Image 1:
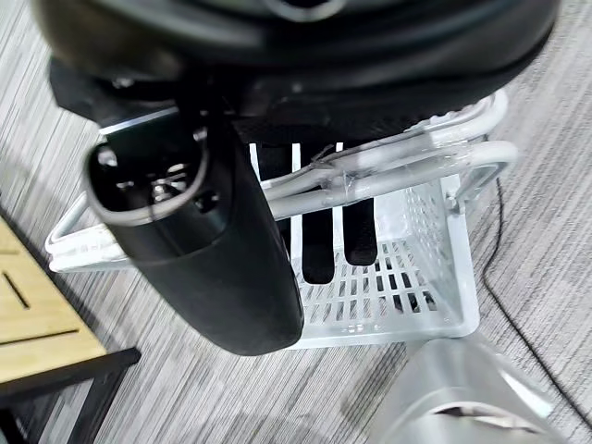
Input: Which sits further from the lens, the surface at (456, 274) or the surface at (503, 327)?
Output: The surface at (503, 327)
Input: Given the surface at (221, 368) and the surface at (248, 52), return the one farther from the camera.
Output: The surface at (221, 368)
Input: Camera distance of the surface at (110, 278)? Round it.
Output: 97 cm
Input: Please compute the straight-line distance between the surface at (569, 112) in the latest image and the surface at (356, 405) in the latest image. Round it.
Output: 70 cm
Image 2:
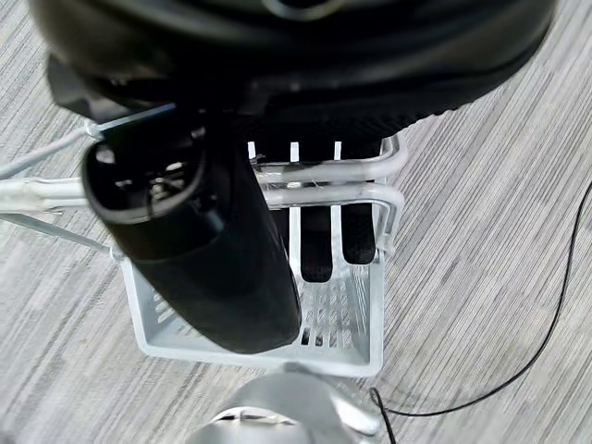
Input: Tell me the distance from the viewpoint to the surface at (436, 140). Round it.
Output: 64 cm
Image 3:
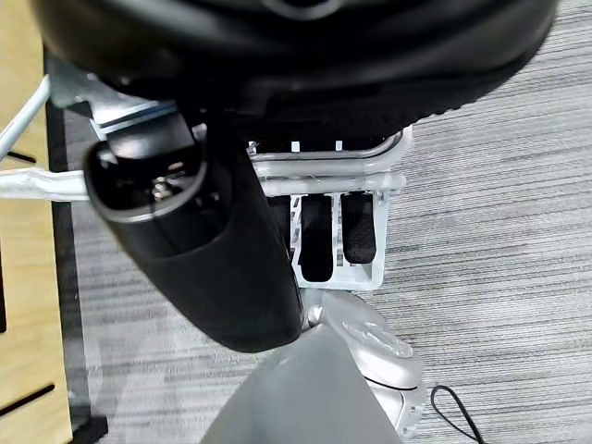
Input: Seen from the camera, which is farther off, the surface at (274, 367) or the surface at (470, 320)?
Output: The surface at (470, 320)
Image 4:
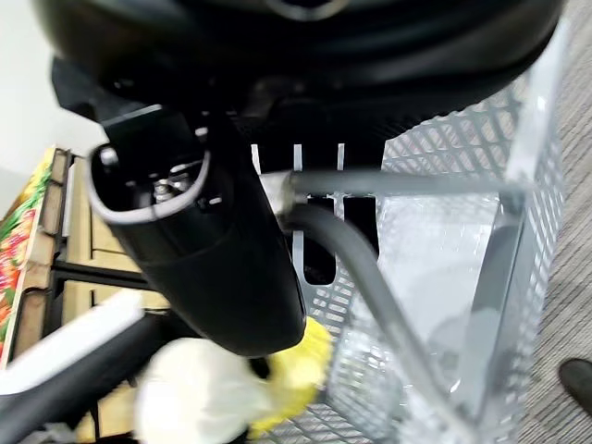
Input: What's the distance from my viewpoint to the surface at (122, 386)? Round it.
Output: 16 cm
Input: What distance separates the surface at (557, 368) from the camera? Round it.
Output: 49 cm
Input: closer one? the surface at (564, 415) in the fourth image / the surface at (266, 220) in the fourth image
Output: The surface at (266, 220) in the fourth image
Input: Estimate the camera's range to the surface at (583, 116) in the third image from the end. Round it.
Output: 62 cm
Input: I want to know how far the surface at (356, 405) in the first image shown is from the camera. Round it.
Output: 60 cm
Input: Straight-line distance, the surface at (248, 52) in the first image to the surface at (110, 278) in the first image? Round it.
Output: 114 cm
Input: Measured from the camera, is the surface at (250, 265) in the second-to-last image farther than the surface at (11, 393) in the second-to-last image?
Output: No
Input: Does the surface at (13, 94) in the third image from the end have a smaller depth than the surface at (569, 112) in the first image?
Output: No
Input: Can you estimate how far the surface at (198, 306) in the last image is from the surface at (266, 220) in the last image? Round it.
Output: 3 cm
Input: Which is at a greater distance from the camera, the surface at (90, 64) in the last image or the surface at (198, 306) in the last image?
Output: The surface at (198, 306) in the last image
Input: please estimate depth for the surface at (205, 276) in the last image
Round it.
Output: 6 cm
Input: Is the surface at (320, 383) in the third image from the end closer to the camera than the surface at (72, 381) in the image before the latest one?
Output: Yes
